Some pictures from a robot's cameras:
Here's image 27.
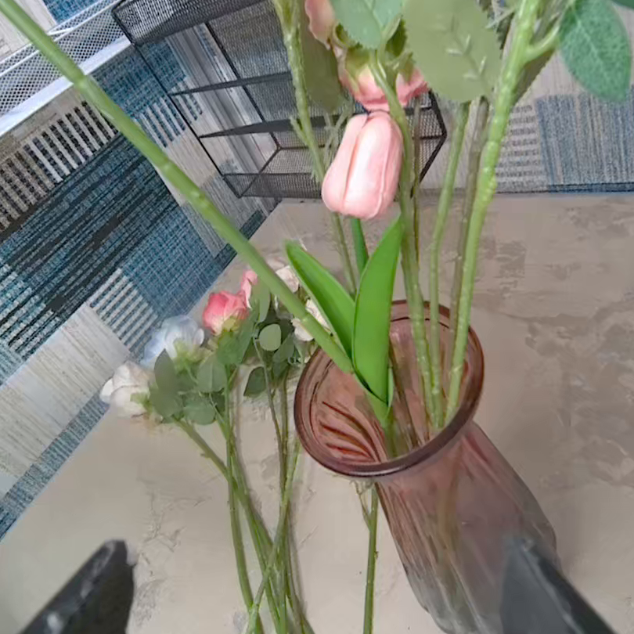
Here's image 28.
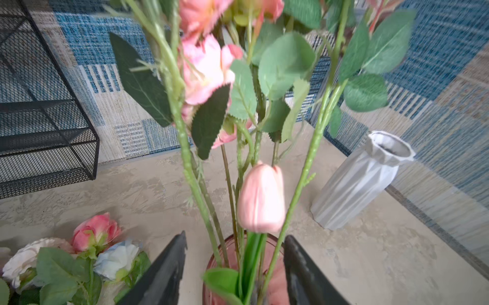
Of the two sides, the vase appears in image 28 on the right.
